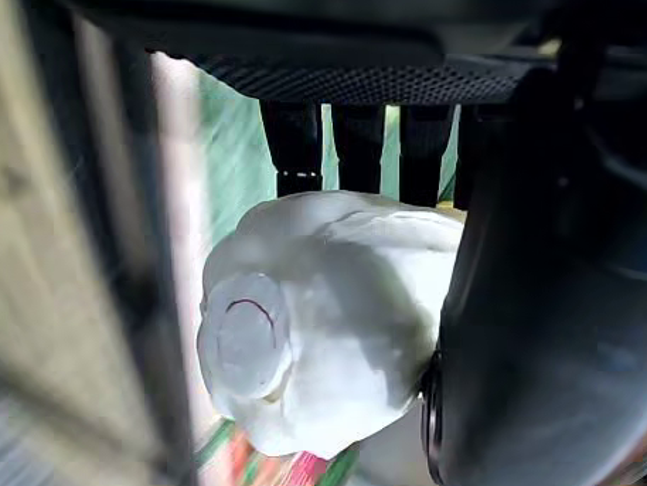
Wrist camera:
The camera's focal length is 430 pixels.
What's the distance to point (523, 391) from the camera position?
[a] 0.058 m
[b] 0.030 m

a

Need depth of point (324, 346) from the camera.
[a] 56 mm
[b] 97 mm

b

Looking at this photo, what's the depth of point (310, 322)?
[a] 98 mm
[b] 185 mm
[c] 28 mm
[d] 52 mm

a

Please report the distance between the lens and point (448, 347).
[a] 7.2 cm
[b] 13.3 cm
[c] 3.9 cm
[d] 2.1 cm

a

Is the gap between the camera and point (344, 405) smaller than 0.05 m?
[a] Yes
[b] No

b

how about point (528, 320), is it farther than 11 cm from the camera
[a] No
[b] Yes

a

